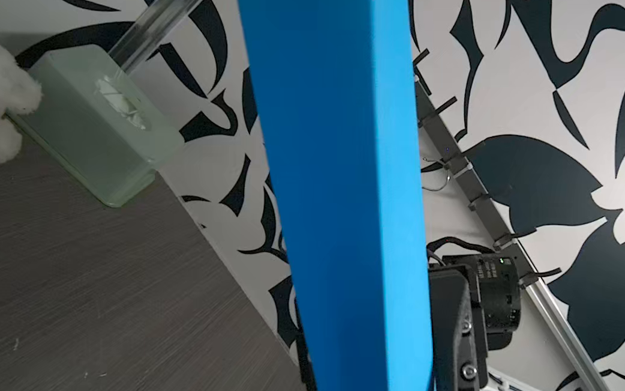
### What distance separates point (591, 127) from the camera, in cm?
57.5 cm.

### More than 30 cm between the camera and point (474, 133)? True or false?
True.

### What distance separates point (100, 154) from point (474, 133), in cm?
56.6 cm.

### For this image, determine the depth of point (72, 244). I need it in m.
0.590 m.

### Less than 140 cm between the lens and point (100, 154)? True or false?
True.

